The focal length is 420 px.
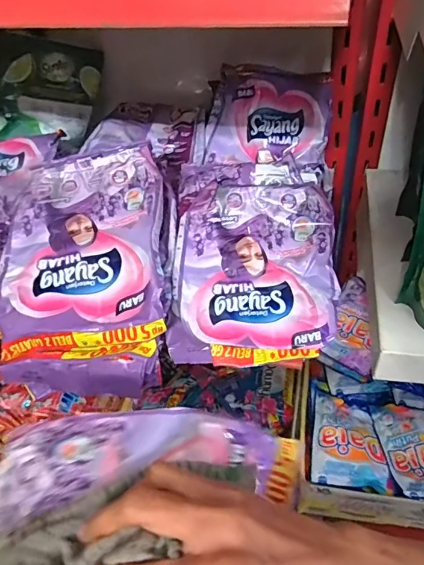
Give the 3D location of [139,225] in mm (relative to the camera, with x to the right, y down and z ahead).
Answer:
(-65, -53, 398)

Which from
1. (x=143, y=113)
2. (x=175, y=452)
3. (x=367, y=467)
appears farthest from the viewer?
(x=143, y=113)

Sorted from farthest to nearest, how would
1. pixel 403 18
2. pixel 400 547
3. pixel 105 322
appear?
1. pixel 403 18
2. pixel 105 322
3. pixel 400 547

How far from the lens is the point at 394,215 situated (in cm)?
47.9

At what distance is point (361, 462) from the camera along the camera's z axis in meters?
0.51

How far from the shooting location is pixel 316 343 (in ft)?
1.14

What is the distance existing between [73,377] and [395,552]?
30.1 centimetres

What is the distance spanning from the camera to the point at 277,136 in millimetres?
486

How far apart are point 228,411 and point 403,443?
0.24 m

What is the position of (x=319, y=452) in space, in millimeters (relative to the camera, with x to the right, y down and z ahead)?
(136, 213, 519)

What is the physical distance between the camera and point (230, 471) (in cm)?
25.8

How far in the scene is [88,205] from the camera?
0.41 meters

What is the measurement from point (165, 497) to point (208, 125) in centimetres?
43.0

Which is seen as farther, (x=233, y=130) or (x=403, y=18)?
(x=233, y=130)

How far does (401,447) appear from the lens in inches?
21.27

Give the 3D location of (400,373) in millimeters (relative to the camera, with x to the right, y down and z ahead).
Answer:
(178, 85, 379)

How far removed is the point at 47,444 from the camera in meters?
0.29

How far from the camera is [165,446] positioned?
27.9cm

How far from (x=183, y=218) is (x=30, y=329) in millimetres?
163

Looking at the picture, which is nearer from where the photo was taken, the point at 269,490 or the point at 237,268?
the point at 269,490

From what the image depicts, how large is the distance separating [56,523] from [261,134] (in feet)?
1.39

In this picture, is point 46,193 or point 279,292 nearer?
point 279,292

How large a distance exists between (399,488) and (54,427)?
40.4cm
